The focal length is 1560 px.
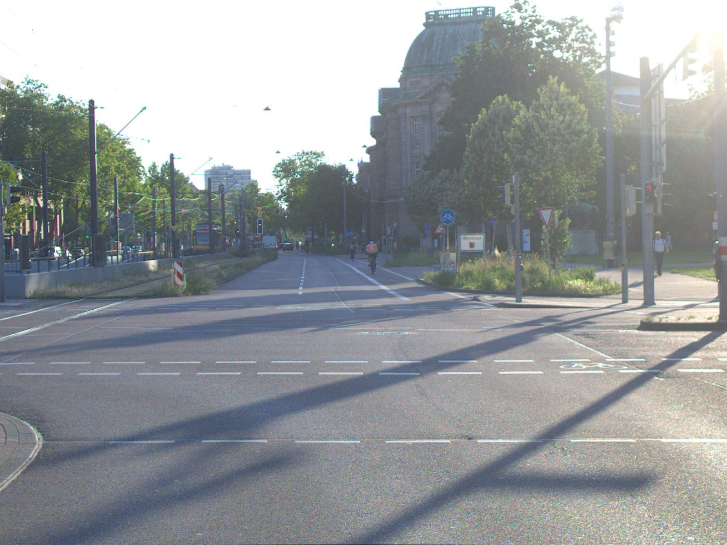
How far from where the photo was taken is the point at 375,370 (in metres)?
18.7

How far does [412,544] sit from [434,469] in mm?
2618

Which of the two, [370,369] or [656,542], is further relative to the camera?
[370,369]

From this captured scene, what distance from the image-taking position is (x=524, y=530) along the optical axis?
8.44 m

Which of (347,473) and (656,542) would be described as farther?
(347,473)

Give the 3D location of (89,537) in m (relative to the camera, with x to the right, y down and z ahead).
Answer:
(-1.44, 1.38, 8.15)

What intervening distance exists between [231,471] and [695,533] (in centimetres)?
335

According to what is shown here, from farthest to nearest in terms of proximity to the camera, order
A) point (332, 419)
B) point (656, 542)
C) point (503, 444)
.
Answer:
point (332, 419), point (503, 444), point (656, 542)

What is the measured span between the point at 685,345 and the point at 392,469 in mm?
13228

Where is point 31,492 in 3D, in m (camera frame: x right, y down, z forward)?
(-2.03, 1.34, 9.50)

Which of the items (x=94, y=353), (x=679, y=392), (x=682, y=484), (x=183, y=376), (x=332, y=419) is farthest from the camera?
(x=94, y=353)

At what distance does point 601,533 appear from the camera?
833 centimetres

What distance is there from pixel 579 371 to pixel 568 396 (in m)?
2.95

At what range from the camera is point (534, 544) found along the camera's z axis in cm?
796

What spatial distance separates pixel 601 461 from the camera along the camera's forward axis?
36.1 ft

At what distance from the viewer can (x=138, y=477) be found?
10282mm

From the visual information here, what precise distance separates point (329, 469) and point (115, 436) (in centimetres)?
249

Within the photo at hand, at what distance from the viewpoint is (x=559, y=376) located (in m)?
17.9

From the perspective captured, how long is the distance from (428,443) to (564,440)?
1131 mm

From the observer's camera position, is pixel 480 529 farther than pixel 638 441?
No

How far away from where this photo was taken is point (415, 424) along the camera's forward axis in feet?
43.5

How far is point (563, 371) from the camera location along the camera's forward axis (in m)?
18.5

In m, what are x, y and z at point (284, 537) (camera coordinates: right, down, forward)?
(-0.41, 1.37, 8.10)
